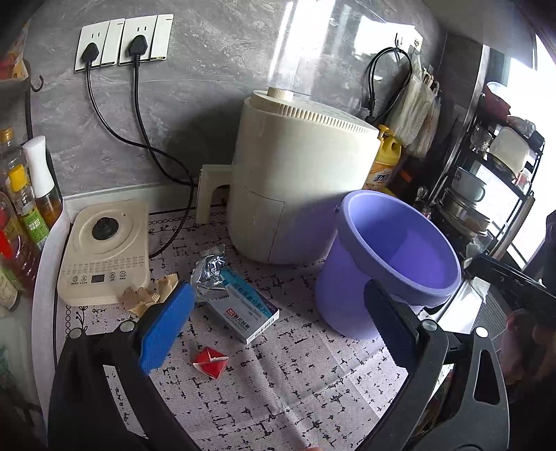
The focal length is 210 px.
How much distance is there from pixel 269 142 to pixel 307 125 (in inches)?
1.89

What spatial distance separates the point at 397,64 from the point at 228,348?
776 millimetres

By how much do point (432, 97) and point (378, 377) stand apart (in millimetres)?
729

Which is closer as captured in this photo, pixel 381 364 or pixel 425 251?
pixel 381 364

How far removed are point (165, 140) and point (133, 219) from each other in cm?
15.9

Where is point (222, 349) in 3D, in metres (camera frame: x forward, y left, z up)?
(0.234, 0.071, -0.164)

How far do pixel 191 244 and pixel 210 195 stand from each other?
95 mm

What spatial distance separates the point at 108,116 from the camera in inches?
9.98

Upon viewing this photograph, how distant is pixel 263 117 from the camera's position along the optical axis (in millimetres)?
226

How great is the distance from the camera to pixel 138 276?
24.9 centimetres

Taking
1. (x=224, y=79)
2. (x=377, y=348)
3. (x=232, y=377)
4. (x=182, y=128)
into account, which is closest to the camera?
(x=232, y=377)

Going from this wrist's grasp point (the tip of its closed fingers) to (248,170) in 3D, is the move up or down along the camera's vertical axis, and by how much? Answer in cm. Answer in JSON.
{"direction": "up", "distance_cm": 10.3}

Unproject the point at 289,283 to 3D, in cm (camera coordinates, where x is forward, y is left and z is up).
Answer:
(34.5, -2.1, -10.1)

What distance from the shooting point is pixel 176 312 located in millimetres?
87

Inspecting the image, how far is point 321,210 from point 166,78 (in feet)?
1.123

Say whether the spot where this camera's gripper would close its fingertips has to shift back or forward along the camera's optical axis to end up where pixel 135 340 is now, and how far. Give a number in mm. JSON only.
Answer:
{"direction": "back", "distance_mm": 73}

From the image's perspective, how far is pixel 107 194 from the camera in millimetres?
331

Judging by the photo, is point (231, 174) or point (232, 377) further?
point (231, 174)

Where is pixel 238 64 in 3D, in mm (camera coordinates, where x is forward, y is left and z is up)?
(310, 71, 292)

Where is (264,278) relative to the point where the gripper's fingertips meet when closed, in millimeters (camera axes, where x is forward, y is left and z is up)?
(210, 21, -57)

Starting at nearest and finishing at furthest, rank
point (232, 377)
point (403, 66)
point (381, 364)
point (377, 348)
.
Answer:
point (232, 377) < point (381, 364) < point (377, 348) < point (403, 66)

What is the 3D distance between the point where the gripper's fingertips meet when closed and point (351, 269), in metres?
0.124

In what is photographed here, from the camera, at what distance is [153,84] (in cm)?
26.3

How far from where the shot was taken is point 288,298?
321 millimetres

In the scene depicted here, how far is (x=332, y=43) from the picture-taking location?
33.7 cm

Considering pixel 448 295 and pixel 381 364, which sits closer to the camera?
pixel 448 295

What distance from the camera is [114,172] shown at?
325 mm
